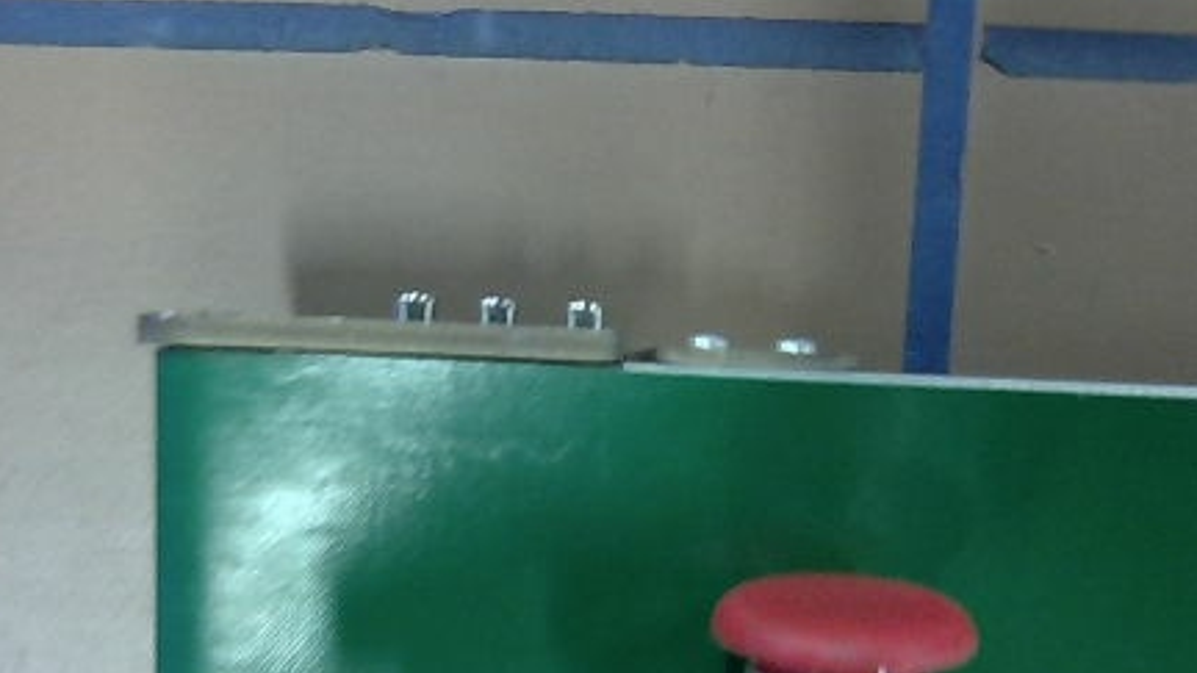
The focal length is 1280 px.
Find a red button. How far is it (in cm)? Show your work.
Location: (843, 635)
Opposite edges: (716, 634), (976, 634)
Size in the image = 976 - 716 = 260 px
Actual size ≈ 4.2 cm
Depth = focal length · actual size / size in the image = 1280 · 4.2 / 260 = 20.7 cm
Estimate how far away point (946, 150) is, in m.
0.27
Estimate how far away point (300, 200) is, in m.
0.28
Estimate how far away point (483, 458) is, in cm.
21.4
